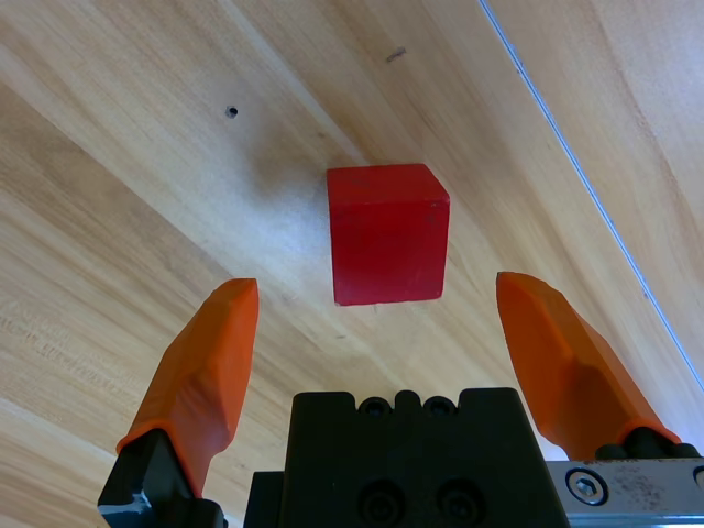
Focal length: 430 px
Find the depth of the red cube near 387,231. Roughly 14.4 cm.
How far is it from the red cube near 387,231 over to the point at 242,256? Roughly 7.6 cm in a straight line.
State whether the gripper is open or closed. The gripper is open.
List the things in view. Red cube, wooden surface, blue line, gripper with orange fingers
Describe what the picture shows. A red cube sits on a light wooden surface marked with a thin blue line, in front of a black gripper with two orange fingers.
